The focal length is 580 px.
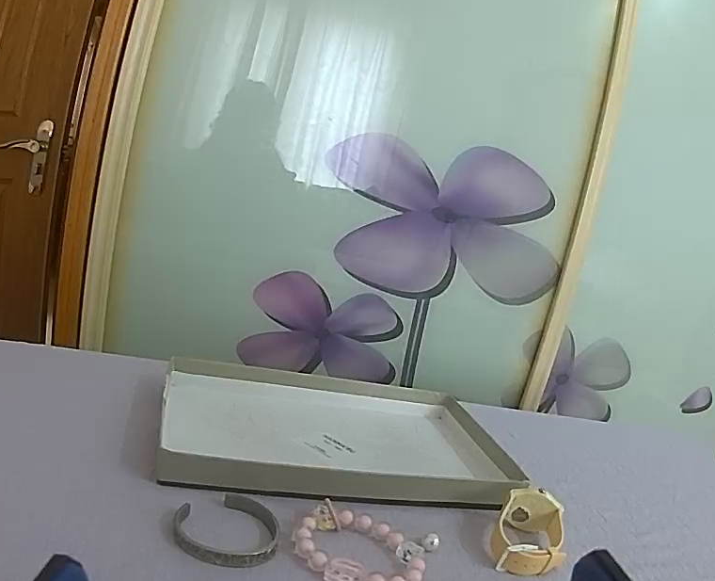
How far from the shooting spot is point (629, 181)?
42.90 inches

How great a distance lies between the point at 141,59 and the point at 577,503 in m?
0.83

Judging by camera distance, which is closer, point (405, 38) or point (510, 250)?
point (405, 38)

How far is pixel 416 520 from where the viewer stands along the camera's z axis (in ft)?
1.32

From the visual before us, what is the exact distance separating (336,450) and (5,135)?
4.107ft

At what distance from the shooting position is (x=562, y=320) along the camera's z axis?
3.567 feet

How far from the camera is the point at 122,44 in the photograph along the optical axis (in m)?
0.78

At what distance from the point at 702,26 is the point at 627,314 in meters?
0.70

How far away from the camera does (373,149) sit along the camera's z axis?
3.073 ft

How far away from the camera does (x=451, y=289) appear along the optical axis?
1.03 meters

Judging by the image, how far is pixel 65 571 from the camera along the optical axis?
0.09 meters

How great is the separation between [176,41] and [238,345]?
51.5cm

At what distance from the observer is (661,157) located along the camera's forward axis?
1.10 meters

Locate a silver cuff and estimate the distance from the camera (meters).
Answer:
(226,537), 0.328 meters

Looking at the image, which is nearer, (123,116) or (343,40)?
(123,116)

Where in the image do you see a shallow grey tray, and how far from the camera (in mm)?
(186, 477), 368 mm

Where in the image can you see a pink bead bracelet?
[360,560]

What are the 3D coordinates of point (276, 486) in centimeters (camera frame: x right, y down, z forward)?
(-5.7, 13.6, 38.6)

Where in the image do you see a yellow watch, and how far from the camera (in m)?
(527,529), 0.414 m

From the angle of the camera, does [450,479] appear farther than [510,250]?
No

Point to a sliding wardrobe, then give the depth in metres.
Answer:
(431, 115), 0.946 metres

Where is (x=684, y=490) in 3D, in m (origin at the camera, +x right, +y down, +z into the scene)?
(0.394, 0.218, 0.579)
